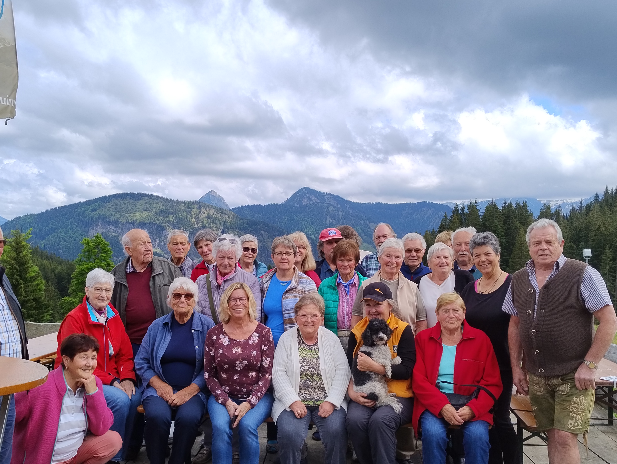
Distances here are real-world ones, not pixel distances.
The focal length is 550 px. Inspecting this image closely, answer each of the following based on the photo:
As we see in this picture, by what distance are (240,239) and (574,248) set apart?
69.9 m

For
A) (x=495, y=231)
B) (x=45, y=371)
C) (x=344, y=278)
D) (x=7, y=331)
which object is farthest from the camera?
(x=495, y=231)

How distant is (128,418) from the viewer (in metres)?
4.36

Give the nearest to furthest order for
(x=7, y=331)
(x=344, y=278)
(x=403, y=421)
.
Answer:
(x=7, y=331)
(x=403, y=421)
(x=344, y=278)

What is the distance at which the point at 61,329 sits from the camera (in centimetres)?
429

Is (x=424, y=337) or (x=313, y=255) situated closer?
(x=424, y=337)

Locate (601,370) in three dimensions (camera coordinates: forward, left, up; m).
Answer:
(4.67, -2.46, -1.17)

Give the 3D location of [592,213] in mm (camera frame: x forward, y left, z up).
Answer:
(68995, -34619, 2171)

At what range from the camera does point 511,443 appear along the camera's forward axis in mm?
4092

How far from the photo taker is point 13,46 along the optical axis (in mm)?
5708

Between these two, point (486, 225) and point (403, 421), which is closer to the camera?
point (403, 421)

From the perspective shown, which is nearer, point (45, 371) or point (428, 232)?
point (45, 371)

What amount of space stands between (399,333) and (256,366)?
110cm

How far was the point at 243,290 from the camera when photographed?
4.18 m

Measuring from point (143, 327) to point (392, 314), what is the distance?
7.17ft

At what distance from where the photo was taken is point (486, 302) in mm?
4161

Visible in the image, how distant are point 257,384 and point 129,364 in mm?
1156

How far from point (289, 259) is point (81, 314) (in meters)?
1.74

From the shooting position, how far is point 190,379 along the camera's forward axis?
4.27m

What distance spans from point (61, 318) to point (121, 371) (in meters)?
53.5

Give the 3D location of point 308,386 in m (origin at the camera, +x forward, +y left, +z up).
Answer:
(4.07, 0.00, -1.15)

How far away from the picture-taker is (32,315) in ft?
150

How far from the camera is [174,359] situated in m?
4.29
